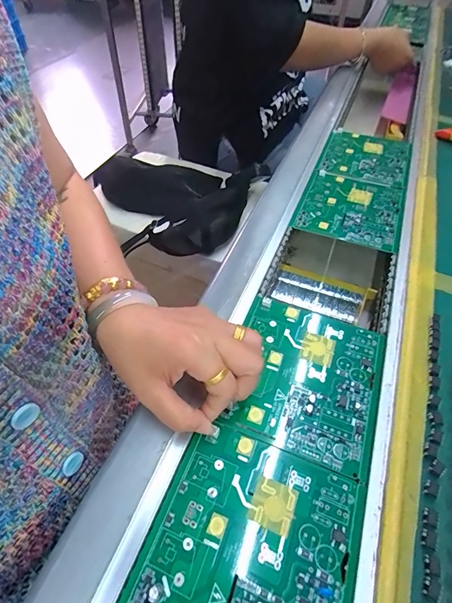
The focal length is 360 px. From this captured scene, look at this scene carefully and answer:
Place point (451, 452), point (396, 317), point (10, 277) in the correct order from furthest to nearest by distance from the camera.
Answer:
point (396, 317) > point (451, 452) > point (10, 277)

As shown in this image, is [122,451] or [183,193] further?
[183,193]

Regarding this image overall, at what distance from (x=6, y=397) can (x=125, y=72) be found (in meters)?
1.815

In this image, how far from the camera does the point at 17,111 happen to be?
8.33 inches

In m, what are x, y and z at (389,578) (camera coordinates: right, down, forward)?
(0.094, 0.159, 0.214)

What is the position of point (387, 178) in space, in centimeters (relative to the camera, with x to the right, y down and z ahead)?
(22.4, -17.2, 49.1)

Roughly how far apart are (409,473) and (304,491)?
7.1 centimetres

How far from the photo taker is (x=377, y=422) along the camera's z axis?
0.277 m

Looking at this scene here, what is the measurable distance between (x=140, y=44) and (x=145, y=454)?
70.47 inches

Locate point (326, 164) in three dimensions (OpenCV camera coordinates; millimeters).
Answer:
(148, -202, 514)

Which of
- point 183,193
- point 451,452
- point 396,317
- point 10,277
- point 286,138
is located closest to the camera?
point 10,277

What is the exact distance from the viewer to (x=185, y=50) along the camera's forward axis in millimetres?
883

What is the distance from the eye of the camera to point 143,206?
0.828 m

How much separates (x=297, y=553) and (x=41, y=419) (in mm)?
184

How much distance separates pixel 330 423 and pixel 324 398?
20 mm

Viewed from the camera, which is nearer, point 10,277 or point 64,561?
point 10,277

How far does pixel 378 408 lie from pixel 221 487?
5.28 inches

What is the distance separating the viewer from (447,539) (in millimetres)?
221

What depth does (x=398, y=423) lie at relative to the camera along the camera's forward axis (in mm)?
268

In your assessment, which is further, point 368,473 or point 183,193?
point 183,193

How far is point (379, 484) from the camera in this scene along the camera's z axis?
25.0 cm

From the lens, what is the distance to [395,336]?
0.324 meters

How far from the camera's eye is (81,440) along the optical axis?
27.8cm
